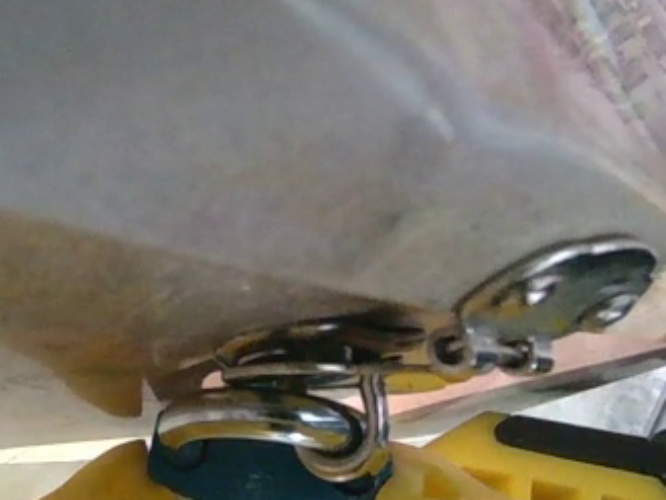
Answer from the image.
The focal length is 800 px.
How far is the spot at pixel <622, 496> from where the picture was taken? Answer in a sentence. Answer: The spot at pixel <622, 496> has a depth from the camera of 13.4 cm.
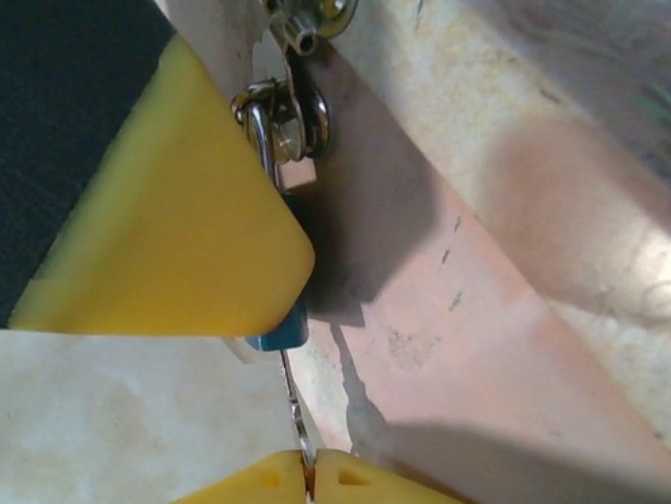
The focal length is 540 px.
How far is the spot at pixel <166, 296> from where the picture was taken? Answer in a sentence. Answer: The spot at pixel <166, 296> has a depth from the camera of 6.4 cm.
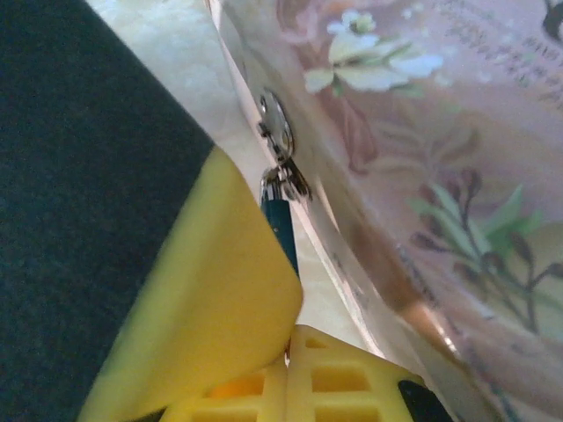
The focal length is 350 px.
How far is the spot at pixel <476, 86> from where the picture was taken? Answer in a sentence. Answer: The spot at pixel <476, 86> has a depth from the camera of 8.1 cm.
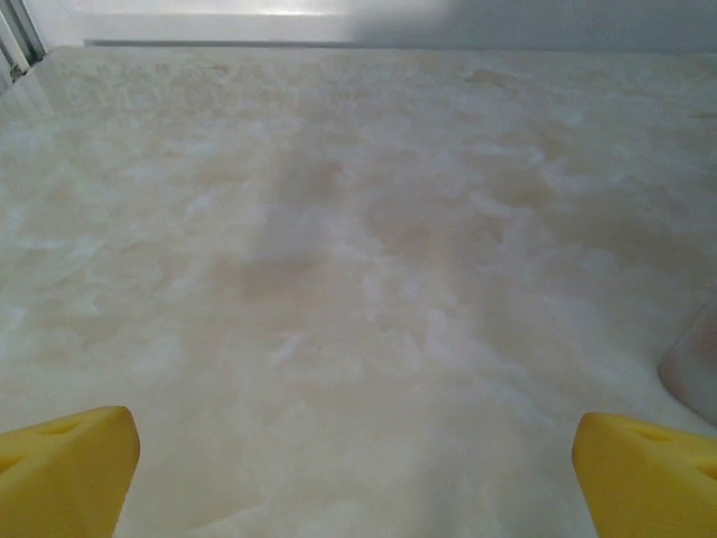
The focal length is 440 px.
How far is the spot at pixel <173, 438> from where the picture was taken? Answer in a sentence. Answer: The spot at pixel <173, 438> has a depth from the camera of 15.1 cm.
